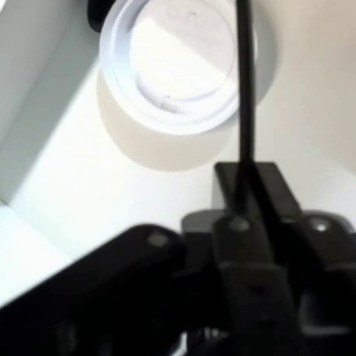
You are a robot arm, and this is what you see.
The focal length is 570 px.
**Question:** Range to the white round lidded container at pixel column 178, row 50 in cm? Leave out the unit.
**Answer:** 33.1

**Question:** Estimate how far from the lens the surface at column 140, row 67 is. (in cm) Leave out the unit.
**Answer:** 33.9

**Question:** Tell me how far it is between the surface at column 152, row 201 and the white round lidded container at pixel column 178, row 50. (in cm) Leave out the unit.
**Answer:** 9.7

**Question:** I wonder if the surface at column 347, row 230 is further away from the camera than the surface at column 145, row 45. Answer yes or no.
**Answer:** No

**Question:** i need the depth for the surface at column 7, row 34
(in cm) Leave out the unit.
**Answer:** 29.3

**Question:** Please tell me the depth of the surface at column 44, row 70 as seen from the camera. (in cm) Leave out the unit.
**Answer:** 36.3

